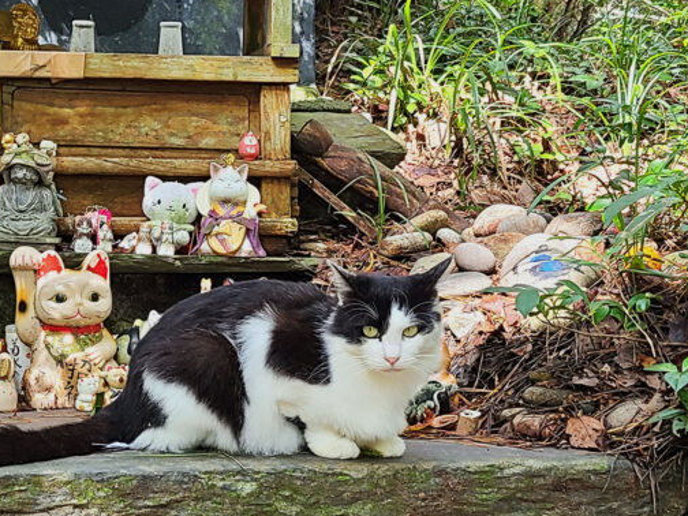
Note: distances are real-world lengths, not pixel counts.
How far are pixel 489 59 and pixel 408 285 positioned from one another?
3.84 m

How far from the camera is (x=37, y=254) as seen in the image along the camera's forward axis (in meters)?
3.51

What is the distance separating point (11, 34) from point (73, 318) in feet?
5.28

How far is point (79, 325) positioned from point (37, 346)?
0.17m

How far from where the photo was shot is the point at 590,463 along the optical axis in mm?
2705

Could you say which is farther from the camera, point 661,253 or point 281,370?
point 661,253

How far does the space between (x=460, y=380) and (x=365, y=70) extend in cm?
314

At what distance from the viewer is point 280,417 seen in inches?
103

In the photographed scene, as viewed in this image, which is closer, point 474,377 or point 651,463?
point 651,463

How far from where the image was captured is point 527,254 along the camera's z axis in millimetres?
4203

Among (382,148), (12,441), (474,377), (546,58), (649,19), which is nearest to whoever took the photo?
(12,441)

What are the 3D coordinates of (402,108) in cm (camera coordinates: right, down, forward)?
(33, -86, 580)

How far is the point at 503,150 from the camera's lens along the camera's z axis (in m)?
5.45

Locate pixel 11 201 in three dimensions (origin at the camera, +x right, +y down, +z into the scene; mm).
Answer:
(-1298, -220, 3846)

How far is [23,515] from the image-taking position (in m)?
2.34

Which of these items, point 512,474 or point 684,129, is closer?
point 512,474

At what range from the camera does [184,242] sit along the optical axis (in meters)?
4.01

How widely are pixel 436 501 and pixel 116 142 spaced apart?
232 centimetres

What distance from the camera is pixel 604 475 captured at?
270 centimetres

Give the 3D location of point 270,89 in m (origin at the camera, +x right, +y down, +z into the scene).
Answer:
(-0.31, -0.72, 4.28)

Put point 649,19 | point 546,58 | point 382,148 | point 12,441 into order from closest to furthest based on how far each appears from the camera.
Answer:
1. point 12,441
2. point 382,148
3. point 546,58
4. point 649,19

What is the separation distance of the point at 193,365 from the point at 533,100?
369 cm

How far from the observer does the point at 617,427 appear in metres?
2.91
